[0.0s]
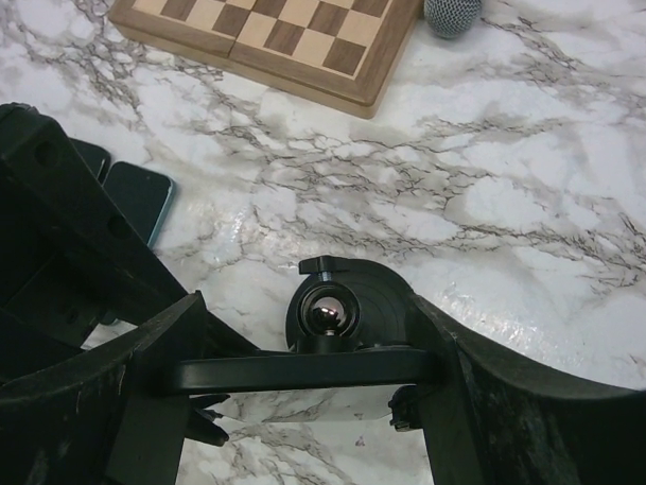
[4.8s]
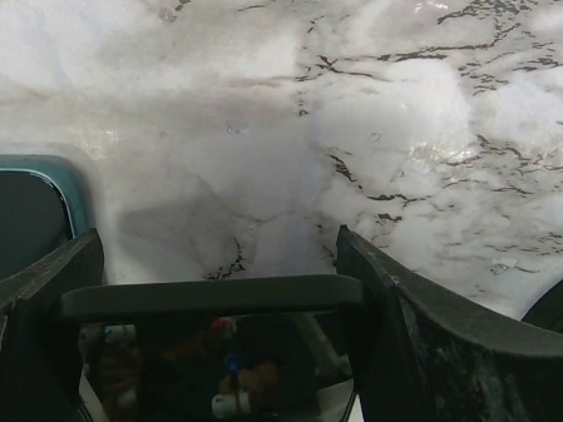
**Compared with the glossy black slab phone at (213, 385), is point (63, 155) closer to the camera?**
No

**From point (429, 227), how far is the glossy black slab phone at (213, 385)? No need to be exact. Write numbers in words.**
Three inches

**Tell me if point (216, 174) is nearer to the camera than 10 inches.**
Yes

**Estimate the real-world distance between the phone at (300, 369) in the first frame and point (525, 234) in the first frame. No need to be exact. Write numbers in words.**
Twelve inches

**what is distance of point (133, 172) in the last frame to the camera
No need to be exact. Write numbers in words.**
Six inches

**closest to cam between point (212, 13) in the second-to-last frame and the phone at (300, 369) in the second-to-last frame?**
The phone at (300, 369) in the second-to-last frame

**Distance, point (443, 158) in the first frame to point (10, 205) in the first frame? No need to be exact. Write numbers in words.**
Twelve inches

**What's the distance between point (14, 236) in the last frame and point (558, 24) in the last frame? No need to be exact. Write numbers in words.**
Six inches

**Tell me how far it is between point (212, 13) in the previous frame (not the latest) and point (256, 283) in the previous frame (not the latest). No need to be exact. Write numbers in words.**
Ten inches

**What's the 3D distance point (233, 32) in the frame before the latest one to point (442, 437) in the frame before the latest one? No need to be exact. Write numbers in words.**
Sixteen inches

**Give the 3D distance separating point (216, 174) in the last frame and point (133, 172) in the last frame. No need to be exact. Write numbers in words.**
One inch

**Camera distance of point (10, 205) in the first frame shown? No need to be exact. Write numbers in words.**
Five inches

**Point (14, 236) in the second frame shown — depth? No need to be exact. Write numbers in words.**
Six inches

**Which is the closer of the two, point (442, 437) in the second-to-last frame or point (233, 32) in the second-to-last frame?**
Point (442, 437) in the second-to-last frame

